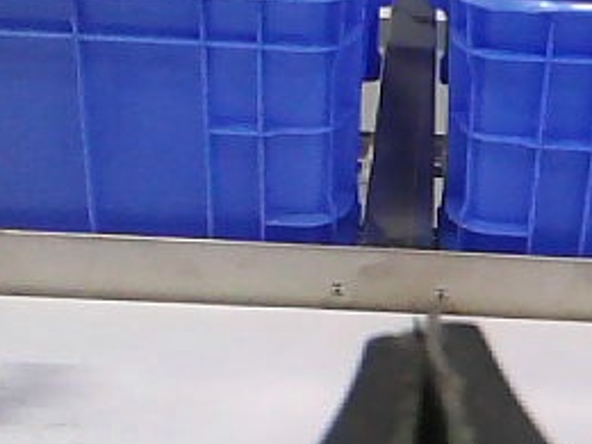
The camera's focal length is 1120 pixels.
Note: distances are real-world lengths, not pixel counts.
direct distance the point at <144, 133>–the point at <554, 158>: 21.4 cm.
est. distance the point at <306, 133> to the point at <397, 290>: 10.0 cm.
distance the point at <351, 117> to the point at <99, 69>: 13.3 cm.
